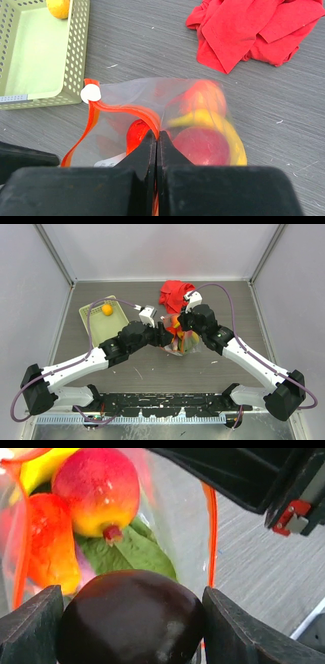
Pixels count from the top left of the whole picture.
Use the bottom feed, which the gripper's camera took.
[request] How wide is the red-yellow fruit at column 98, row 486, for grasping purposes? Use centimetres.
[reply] 6.6 centimetres
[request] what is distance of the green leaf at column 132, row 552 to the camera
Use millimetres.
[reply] 287 millimetres
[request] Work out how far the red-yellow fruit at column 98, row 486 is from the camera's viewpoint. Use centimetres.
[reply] 26.1 centimetres
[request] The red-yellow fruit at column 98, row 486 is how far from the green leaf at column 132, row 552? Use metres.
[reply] 0.062 metres
